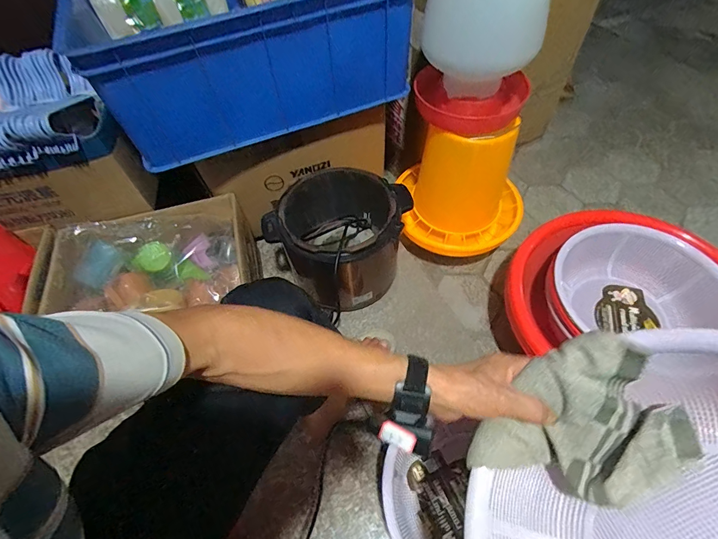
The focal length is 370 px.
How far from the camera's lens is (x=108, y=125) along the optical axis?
0.810m

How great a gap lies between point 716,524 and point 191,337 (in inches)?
19.84

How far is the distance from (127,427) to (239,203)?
0.622 meters

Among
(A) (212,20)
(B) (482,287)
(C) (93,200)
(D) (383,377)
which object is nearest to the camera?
(D) (383,377)

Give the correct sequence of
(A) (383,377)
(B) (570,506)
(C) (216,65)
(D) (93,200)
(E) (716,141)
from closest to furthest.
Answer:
(A) (383,377) → (B) (570,506) → (C) (216,65) → (D) (93,200) → (E) (716,141)

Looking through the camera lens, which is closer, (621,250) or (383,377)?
(383,377)

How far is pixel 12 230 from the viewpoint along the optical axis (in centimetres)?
81.0

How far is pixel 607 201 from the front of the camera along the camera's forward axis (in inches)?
45.07

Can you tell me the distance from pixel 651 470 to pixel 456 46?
0.670 metres

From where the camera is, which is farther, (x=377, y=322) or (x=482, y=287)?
(x=482, y=287)

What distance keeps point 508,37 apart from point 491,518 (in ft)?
2.425

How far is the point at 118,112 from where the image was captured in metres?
0.631

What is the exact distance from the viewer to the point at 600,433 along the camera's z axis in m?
0.374

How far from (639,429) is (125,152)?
2.948 ft

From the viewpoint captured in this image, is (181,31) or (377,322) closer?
(181,31)

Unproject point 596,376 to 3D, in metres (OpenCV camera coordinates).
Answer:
(0.241, 0.108, 0.375)

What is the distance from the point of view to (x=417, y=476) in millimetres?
712

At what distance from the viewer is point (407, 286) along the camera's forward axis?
3.189ft

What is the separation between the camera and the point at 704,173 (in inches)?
47.25

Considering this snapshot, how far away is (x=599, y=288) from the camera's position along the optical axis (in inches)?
34.71

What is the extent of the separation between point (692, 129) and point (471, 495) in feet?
5.423

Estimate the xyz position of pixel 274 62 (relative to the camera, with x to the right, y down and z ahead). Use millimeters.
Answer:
(-157, -384, 688)

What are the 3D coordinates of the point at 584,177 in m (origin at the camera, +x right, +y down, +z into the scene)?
(0.736, -0.301, 1.209)
